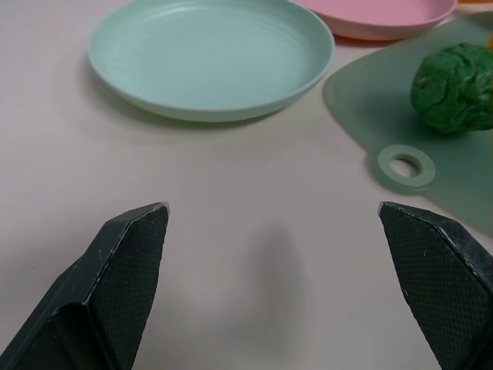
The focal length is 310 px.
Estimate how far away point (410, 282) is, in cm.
8.4
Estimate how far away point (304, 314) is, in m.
0.14
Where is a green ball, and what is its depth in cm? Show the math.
Pixel: (452, 87)
Opposite edges: (451, 45), (451, 134)
Size in pixels = 134 - 45 = 89 px
Actual size ≈ 5.4 cm
Distance = focal length × actual size / size in pixels = 310 × 5.4 / 89 = 18.8 cm
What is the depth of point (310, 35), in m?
0.27
